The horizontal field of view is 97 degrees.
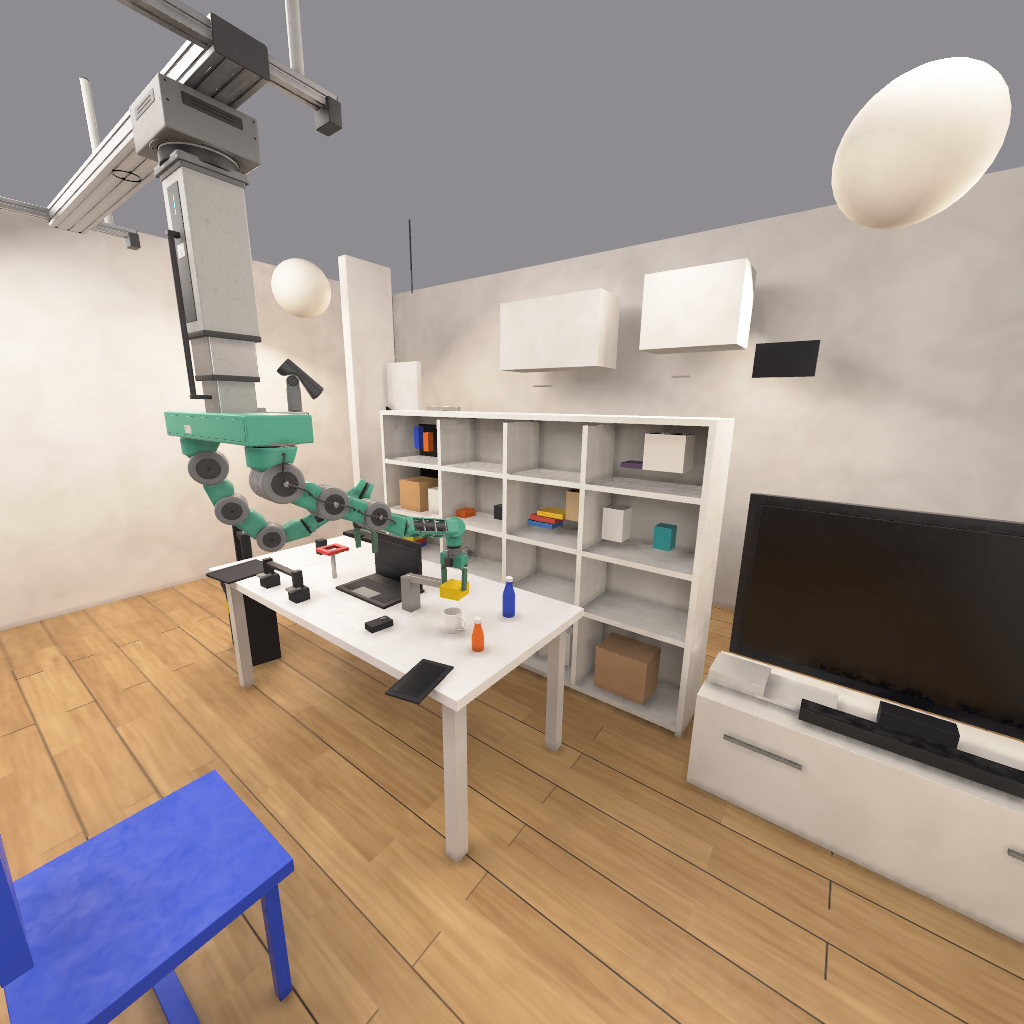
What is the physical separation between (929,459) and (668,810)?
9.062 ft

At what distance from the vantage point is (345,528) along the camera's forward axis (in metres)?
5.486

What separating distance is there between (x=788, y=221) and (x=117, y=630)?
5608 millimetres

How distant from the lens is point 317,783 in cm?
200.6

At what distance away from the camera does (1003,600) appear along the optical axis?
152.8 centimetres

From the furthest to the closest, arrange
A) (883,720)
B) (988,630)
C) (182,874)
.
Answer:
(883,720) → (988,630) → (182,874)

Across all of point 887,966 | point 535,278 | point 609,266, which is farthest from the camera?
point 535,278

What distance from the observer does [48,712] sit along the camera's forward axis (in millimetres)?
2440

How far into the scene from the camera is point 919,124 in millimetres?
1508

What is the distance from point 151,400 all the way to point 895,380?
18.360ft

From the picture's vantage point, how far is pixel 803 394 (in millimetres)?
3230

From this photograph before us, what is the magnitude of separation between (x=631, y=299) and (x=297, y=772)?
13.174ft

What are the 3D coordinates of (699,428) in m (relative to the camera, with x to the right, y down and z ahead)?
(0.961, -0.428, 2.308)

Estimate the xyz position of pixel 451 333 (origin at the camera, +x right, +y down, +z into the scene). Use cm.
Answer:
(-68.3, -201.4, 508.2)

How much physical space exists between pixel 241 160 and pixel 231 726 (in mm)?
2472

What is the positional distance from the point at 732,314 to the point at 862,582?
6.254 feet

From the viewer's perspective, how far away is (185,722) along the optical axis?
2377 millimetres

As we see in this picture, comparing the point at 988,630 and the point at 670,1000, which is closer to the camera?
the point at 670,1000

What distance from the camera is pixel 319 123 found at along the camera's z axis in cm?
122.6

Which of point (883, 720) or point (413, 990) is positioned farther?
point (883, 720)

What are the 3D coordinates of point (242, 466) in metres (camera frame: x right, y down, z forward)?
(-2.660, -0.449, 4.446)

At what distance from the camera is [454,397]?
522.7 cm
